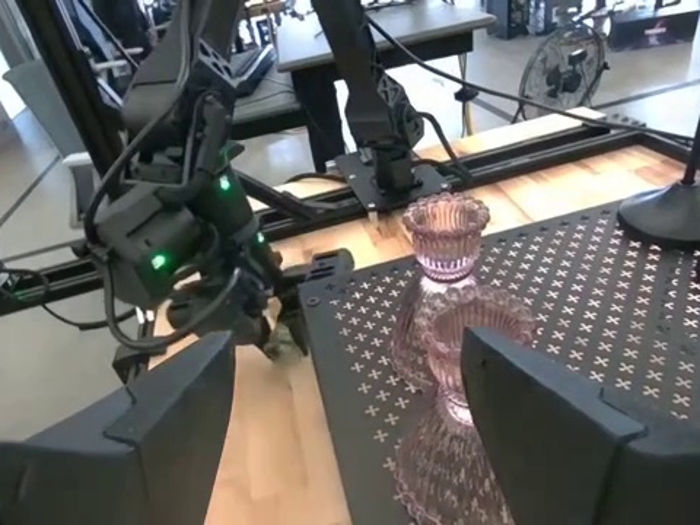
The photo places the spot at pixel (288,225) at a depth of 667 mm.
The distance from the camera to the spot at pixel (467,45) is 1010 mm.
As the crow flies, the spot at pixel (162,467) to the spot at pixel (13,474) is 30 mm.
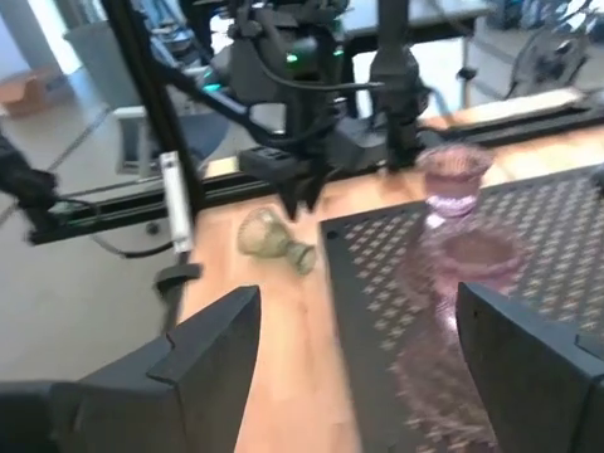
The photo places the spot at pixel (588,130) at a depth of 664 mm.
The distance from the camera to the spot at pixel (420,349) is 231 mm.
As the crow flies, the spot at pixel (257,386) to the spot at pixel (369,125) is 299 mm.
